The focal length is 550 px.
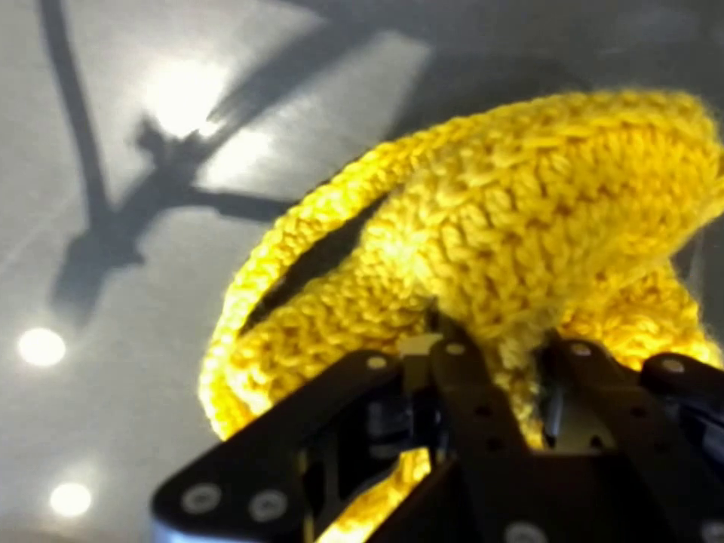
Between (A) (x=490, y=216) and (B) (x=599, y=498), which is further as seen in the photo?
(A) (x=490, y=216)

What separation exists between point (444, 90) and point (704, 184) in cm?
7.7

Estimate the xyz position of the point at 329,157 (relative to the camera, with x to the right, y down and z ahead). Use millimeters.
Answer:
(-10, -35, 172)

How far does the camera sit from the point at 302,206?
0.556 ft

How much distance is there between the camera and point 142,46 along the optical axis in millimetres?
157

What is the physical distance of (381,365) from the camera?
120 mm

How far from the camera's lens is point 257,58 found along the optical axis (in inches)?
6.32

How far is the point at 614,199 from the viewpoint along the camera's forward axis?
0.424 feet

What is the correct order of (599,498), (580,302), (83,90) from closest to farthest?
(599,498) < (580,302) < (83,90)

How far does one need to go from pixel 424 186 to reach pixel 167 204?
8.2 centimetres

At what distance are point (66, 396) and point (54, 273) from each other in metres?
0.045

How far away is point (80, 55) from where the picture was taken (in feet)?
0.514

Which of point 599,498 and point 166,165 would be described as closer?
point 599,498

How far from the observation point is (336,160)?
17.3 cm

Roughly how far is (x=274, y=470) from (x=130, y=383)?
12.3cm

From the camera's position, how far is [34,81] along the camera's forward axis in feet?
0.519

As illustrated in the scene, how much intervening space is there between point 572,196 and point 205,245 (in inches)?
4.40

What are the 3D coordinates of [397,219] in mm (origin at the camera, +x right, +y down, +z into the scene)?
(9, -14, 143)

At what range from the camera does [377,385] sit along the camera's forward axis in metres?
0.114

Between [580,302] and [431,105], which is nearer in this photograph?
[580,302]

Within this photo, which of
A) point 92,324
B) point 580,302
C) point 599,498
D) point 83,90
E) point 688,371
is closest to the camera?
point 599,498

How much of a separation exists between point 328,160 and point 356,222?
0.021 m

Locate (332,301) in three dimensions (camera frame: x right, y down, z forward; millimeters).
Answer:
(-8, 8, 147)
